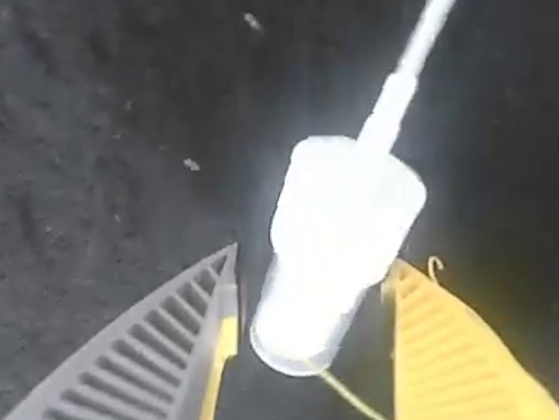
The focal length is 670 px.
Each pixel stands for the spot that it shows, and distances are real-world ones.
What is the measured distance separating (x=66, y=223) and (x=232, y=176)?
3.6cm

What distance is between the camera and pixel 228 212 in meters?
0.136

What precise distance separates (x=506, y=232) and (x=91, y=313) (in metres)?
0.090

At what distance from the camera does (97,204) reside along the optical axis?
5.38 inches

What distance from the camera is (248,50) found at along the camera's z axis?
0.121 m

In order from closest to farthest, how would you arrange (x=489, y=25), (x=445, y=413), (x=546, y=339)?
(x=445, y=413) → (x=489, y=25) → (x=546, y=339)

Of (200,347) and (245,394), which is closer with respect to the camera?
(200,347)

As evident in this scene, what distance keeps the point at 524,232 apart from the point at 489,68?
0.036 meters

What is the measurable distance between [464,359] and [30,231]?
0.090m

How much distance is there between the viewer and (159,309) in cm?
11.0

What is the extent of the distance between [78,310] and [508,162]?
0.312 feet

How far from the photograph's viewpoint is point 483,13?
4.58 inches

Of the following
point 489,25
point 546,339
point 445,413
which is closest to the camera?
point 445,413

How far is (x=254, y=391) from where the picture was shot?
0.509 feet

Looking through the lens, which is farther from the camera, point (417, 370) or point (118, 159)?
point (118, 159)

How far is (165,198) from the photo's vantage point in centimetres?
13.5

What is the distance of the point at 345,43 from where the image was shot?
0.393 ft

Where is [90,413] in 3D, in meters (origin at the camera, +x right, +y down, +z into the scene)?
(-0.025, 0.026, 0.091)

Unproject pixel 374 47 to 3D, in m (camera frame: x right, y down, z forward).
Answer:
(0.017, -0.030, 0.120)

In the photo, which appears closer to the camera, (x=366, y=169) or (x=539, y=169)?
(x=366, y=169)

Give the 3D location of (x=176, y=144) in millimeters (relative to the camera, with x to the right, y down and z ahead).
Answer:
(-20, -13, 130)

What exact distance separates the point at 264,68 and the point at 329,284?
4.2 cm

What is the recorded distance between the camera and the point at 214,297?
11.5cm
